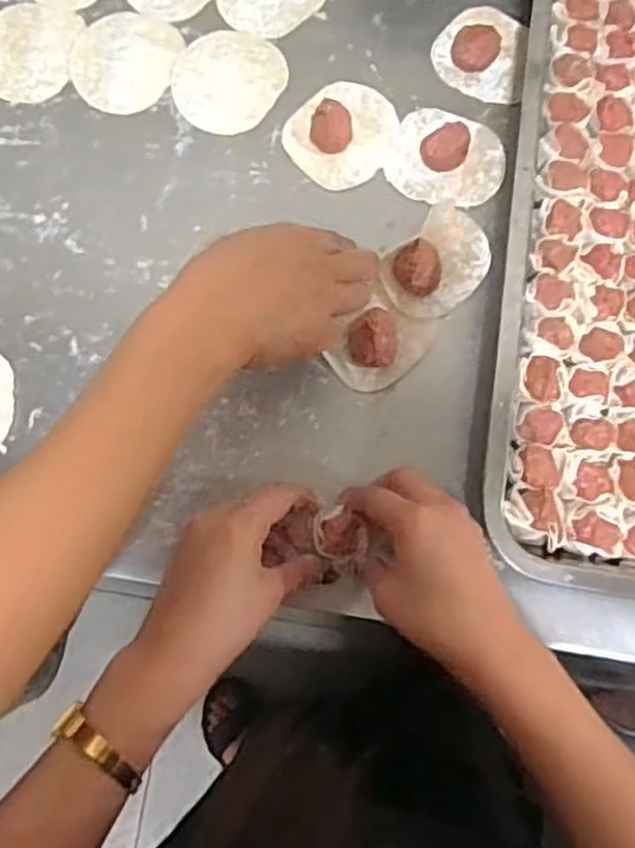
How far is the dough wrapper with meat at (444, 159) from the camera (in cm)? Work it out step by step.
Edges: (384, 163), (506, 163)
Physical size ≈ 8.9 cm
Apparent size = 506 - 384 = 122 px
Focal length ≈ 770 px
Depth = focal length × physical size / apparent size = 770 × 8.9 / 122 = 56.2 cm
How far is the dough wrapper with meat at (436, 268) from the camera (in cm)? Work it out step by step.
Edges: (476, 222), (394, 308)
Physical size ≈ 8.3 cm
Apparent size = √((476 - 394)² + (308 - 222)²) = 119 px
Depth = focal length × physical size / apparent size = 770 × 8.3 / 119 = 53.7 cm
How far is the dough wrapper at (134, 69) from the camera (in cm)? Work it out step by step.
Edges: (72, 50), (183, 50)
Physical size ≈ 8.5 cm
Apparent size = 183 - 72 = 111 px
Depth = focal length × physical size / apparent size = 770 × 8.5 / 111 = 59.0 cm
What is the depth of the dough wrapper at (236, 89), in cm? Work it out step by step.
Edges: (170, 82), (287, 82)
Physical size ≈ 8.9 cm
Apparent size = 287 - 170 = 117 px
Depth = focal length × physical size / apparent size = 770 × 8.9 / 117 = 58.6 cm
